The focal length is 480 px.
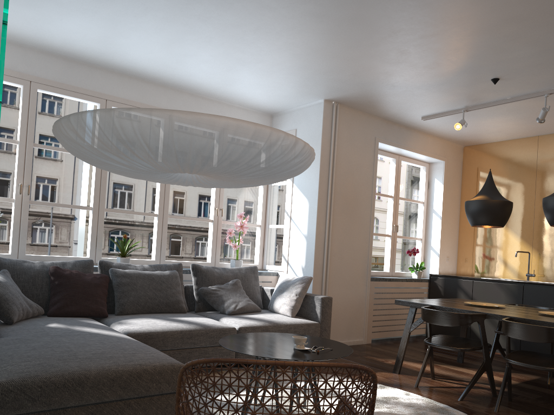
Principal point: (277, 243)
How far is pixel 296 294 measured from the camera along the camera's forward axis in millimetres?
4720

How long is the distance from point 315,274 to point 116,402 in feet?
10.5

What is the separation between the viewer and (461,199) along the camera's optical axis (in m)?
7.06

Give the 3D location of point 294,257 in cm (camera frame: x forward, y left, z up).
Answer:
(557, -20, -16)

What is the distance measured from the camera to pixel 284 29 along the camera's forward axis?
3730 millimetres

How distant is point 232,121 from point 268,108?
3.81 metres

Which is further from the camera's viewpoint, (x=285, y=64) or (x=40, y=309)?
(x=285, y=64)

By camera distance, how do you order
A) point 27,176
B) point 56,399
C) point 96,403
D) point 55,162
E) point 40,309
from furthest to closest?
point 55,162
point 27,176
point 40,309
point 96,403
point 56,399

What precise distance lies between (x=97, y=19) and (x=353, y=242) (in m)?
3.48

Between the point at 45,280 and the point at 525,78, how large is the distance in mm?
4549

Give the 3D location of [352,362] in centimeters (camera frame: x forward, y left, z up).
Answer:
(478, -75, -119)

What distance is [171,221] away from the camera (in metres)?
53.6

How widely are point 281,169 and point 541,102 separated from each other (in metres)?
3.79

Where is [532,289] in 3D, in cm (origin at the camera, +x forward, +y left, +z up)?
(552, -294, -53)

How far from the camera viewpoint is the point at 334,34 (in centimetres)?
375

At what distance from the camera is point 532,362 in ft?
11.0

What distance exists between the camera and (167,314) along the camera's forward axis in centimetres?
425

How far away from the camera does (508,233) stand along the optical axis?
648cm

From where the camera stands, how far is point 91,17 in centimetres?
373

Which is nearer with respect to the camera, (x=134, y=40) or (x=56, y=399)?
(x=56, y=399)

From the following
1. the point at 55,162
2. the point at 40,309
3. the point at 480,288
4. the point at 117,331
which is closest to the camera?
the point at 117,331

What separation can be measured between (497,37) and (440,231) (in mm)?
3489

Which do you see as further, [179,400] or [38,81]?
[38,81]
